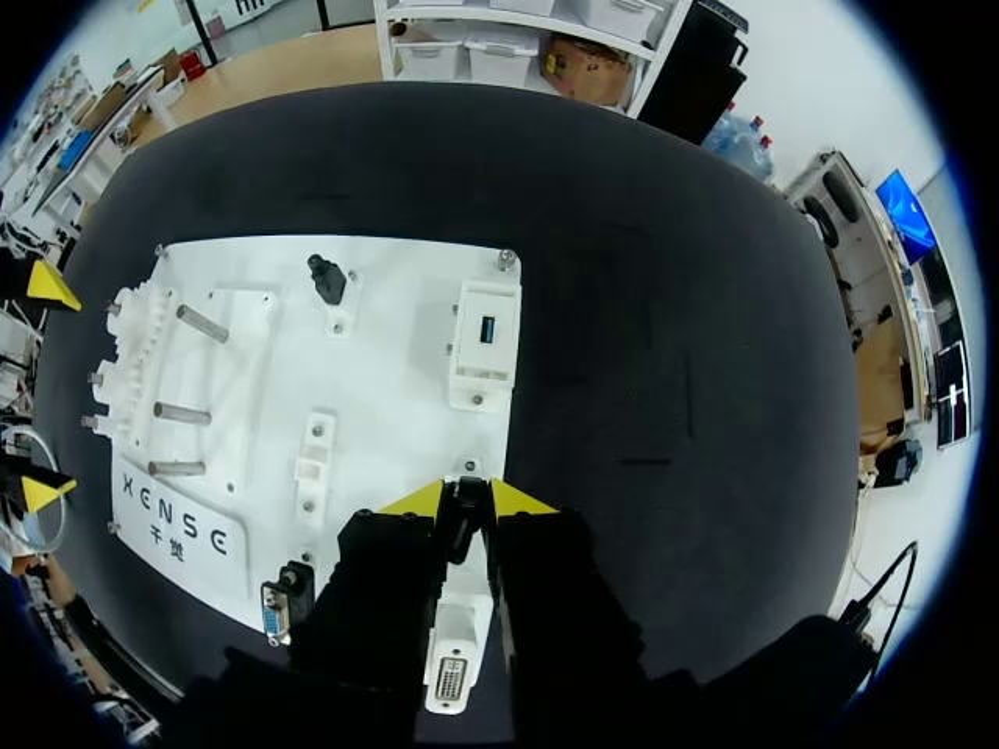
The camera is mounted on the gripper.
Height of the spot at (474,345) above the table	2.8 cm
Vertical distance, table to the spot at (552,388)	0.0 cm
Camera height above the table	16.8 cm
